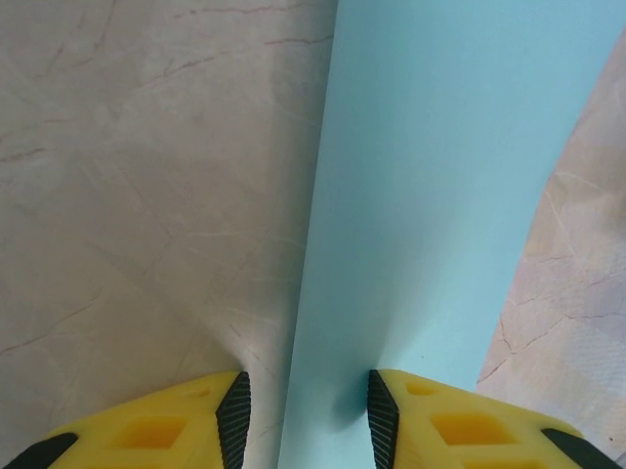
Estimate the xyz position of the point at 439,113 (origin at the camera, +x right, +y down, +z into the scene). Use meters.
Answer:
(0.027, -0.026, 0.087)

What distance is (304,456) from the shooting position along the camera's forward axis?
0.109 metres

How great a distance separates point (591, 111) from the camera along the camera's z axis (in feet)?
0.408

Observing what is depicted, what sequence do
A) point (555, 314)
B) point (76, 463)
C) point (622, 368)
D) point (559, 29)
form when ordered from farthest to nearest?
point (622, 368), point (555, 314), point (559, 29), point (76, 463)

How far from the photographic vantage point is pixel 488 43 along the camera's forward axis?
3.42 inches

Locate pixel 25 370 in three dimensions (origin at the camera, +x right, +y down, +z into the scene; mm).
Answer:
(-48, 23, 65)

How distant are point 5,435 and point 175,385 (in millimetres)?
29

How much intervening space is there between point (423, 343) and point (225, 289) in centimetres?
6.7

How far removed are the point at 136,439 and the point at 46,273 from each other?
0.104ft

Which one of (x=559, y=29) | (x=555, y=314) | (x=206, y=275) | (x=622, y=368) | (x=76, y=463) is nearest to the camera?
(x=76, y=463)

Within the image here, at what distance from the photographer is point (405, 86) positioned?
0.080 meters

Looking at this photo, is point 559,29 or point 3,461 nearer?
point 3,461

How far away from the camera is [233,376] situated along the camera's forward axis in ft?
0.272

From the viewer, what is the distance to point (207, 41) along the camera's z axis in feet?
0.198

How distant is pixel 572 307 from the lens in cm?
17.9

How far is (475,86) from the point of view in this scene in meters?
0.090

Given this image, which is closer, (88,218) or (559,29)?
(88,218)

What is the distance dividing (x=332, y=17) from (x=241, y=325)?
6.2cm

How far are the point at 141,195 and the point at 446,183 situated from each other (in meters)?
0.068

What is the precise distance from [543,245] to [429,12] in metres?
0.100

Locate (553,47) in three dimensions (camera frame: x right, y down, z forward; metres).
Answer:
(0.059, -0.046, 0.100)

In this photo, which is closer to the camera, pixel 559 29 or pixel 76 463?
pixel 76 463

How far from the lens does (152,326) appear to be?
0.243 ft
